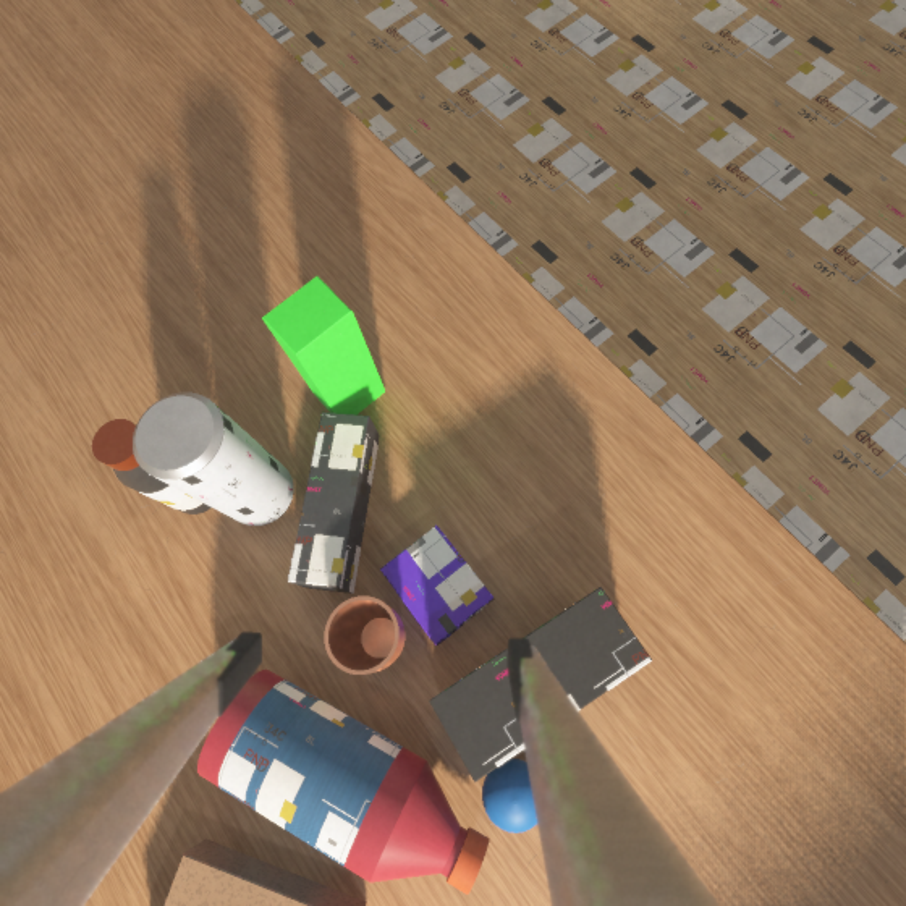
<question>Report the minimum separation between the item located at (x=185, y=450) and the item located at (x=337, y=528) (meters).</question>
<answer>0.023</answer>
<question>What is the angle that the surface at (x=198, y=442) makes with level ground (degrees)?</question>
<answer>1</answer>
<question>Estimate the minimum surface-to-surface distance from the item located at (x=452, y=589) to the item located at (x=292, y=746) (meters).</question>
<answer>0.063</answer>
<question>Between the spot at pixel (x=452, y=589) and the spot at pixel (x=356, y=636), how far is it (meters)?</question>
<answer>0.074</answer>
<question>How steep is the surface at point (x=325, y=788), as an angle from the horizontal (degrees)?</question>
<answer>5</answer>
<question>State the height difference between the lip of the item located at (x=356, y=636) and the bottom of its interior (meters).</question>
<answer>0.063</answer>
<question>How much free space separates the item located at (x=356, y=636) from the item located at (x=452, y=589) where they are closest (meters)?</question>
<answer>0.009</answer>
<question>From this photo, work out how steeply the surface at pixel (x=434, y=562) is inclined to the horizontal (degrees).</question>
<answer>0</answer>
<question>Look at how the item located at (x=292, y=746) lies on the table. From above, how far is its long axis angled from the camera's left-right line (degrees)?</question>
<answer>27</answer>
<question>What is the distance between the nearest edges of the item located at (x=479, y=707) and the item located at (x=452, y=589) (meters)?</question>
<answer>0.027</answer>
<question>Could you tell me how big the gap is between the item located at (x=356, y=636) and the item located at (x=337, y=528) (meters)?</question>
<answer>0.015</answer>
